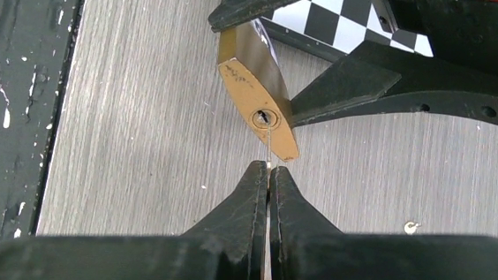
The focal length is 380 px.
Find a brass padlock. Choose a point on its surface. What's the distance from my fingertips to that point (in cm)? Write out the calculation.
Where the fingertips would meet: pixel (268, 171), depth ≈ 14.9 cm
Brass padlock: pixel (247, 60), depth ≈ 17.0 cm
Forward = object depth − fingertip depth = 17.0 − 14.9 = 2.1 cm
Right of the fingertips ≈ -1.0 cm
Down from the fingertips ≈ -4.7 cm
Distance = √(forward² + right² + down²) = √(2.1² + (-1.0)² + (-4.7)²) = 5.2 cm
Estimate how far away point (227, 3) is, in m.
0.185
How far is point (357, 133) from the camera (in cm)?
43.2
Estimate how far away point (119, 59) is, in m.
0.328
